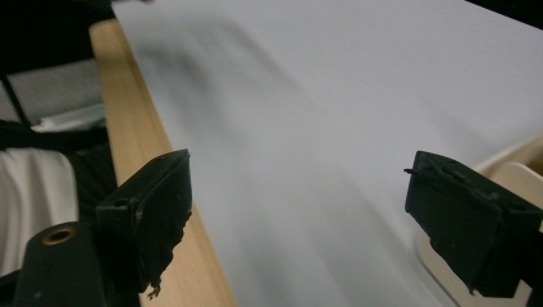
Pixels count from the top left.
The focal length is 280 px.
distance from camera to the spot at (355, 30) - 39 cm
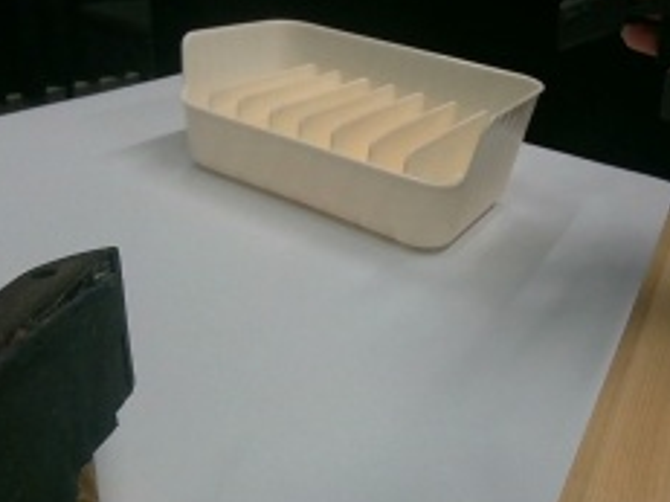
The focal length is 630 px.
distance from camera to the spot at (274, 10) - 128 cm
